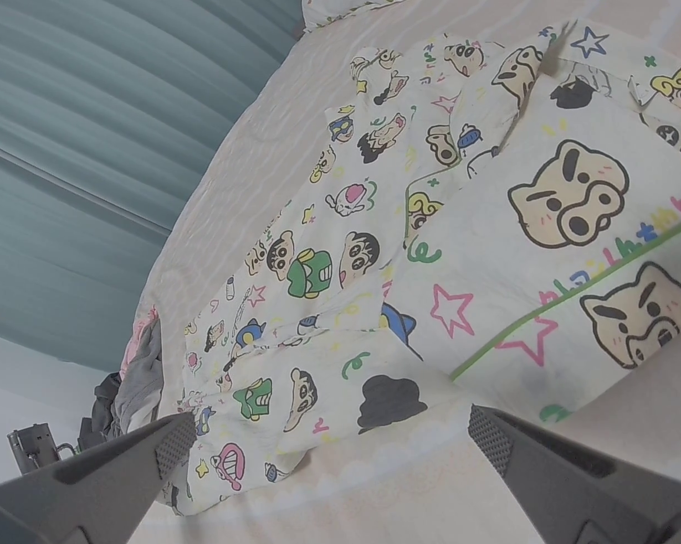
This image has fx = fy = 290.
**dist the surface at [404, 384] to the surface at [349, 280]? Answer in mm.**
My estimate is 94 millimetres.

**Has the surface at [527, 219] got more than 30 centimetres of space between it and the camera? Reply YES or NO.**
NO

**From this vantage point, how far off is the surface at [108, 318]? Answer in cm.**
About 173.0 centimetres.

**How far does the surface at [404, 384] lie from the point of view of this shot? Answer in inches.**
It's about 5.9 inches away.

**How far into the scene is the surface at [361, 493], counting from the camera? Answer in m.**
Depth: 0.150 metres.

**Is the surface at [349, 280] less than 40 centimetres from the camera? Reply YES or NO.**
YES

